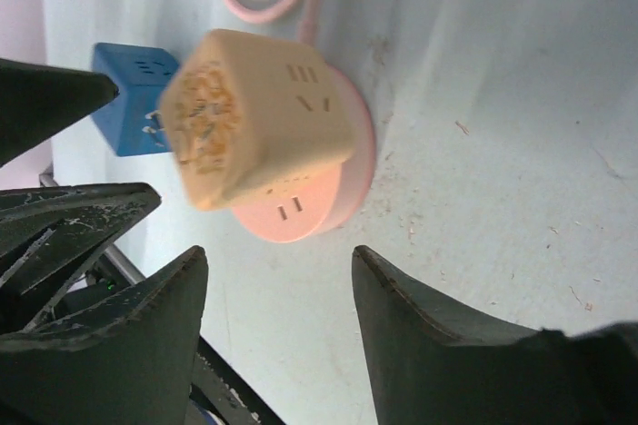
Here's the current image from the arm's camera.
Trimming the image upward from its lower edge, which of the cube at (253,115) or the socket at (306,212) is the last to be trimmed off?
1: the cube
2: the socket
1
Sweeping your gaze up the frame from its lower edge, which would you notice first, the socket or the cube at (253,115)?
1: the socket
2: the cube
1
